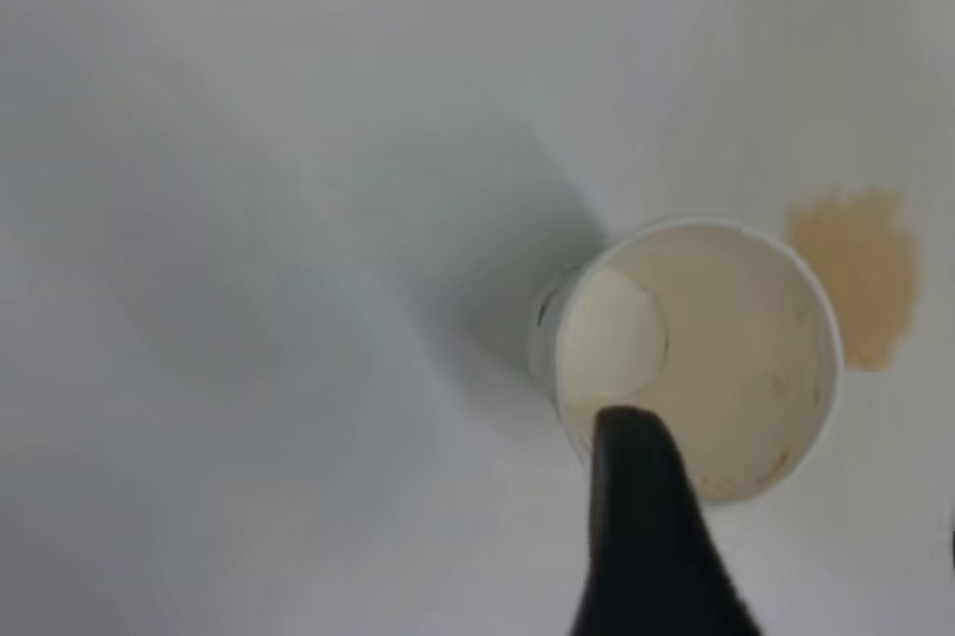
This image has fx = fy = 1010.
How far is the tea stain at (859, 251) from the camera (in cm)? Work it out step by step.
Real size ~ 7.0 cm
Endpoints: (831, 194), (902, 338)
Apparent size = sqrt((902 - 831)**2 + (338 - 194)**2) = 161 px
Distance = focal length * real size / apparent size = 1010 * 7.0 / 161 = 43.9 cm
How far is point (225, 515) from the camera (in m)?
0.399
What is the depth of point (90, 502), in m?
0.392
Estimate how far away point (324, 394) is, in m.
0.405
